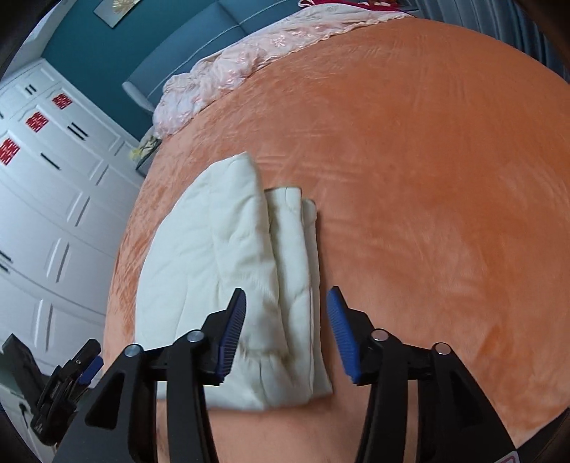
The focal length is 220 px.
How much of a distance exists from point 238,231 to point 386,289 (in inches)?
5.90

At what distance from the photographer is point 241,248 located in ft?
0.62

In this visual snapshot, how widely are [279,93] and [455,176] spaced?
1.870 ft

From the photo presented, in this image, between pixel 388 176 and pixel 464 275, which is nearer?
pixel 464 275

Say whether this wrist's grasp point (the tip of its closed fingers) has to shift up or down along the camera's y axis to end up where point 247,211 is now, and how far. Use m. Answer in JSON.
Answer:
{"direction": "up", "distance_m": 0.062}

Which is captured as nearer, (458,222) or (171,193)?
(458,222)

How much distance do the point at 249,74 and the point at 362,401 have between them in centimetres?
127.9

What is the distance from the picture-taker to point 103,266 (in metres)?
1.05

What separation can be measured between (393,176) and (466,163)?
0.10 metres

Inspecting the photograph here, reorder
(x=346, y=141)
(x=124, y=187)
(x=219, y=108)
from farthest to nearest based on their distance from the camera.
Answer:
1. (x=124, y=187)
2. (x=219, y=108)
3. (x=346, y=141)

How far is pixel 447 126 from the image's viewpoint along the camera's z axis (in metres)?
0.23

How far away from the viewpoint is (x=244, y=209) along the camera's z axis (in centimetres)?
20.4

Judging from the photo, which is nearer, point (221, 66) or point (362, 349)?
point (362, 349)

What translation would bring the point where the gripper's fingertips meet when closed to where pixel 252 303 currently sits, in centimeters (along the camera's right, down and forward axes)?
(-2.6, 1.2, 3.2)

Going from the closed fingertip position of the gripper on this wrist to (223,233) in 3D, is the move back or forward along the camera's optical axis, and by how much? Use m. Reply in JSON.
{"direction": "forward", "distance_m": 0.073}

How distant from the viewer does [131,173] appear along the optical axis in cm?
152.7

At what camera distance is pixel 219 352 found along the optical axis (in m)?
0.07

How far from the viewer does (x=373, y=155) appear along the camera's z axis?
27.7 centimetres

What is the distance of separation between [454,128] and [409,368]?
13.03 inches

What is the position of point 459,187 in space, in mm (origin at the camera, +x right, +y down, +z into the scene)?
(198, -60, 191)

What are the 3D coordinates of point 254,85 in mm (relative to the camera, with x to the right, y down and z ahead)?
(-130, -650, 764)

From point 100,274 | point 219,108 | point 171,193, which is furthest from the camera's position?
point 100,274

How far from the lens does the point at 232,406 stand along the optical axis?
0.14 m

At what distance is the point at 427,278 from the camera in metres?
0.18

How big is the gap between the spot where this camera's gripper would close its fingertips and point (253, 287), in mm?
48

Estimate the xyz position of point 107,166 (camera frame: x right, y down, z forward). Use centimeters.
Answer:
(-144.2, -59.5, 128.8)

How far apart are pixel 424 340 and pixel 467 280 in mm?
68
